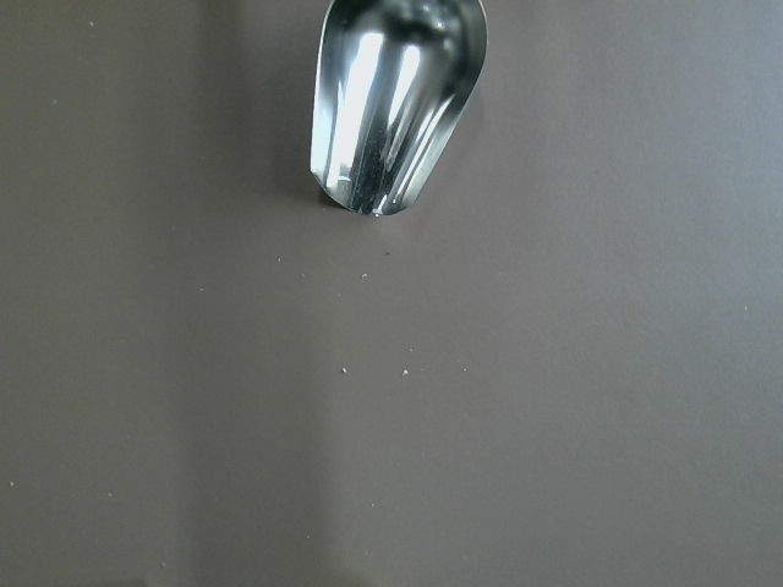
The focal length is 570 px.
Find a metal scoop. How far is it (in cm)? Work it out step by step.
Pixel: (400, 61)
Edge pixels: (316, 99), (461, 110)
Apparent size = sqrt((461 - 316)**2 + (110 - 99)**2) = 145 px
Real size ~ 8.8 cm
Distance from the camera = focal length * real size / apparent size = 570 * 8.8 / 145 = 34.6 cm
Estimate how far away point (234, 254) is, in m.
0.373
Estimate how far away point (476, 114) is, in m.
0.374
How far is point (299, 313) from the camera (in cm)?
37.2
